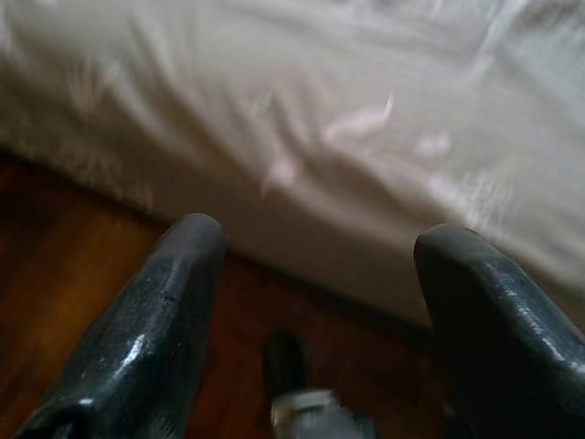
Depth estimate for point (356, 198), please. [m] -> 0.323 meters
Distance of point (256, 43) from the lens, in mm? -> 345 millimeters
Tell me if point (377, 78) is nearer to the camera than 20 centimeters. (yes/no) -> No
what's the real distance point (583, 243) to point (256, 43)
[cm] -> 33.5 centimeters
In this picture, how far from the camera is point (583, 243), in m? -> 0.300 meters
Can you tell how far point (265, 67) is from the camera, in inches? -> 13.3 inches
